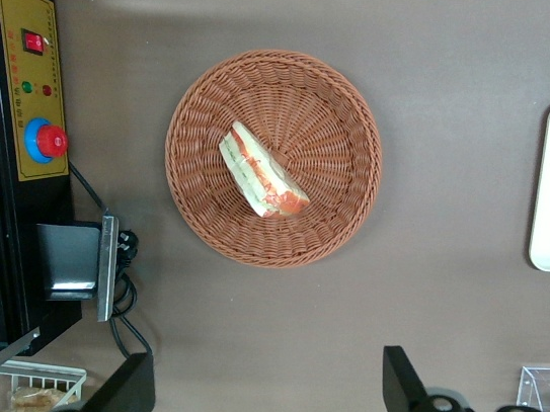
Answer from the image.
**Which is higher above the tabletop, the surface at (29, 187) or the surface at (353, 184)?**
The surface at (29, 187).

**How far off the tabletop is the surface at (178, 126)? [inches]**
Approx. 1.8 inches.

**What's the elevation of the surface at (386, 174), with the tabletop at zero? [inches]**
Approx. 0.0 inches.

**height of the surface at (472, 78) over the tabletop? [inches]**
Approx. 0.0 inches.

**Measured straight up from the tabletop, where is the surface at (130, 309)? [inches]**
Approx. 0.7 inches.

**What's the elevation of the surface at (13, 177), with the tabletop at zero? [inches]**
Approx. 4.9 inches.

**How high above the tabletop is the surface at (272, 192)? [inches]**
Approx. 4.8 inches.

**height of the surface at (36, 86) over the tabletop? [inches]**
Approx. 2.7 inches.

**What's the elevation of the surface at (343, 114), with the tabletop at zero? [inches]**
Approx. 0.9 inches.

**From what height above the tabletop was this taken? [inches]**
Approx. 23.1 inches.

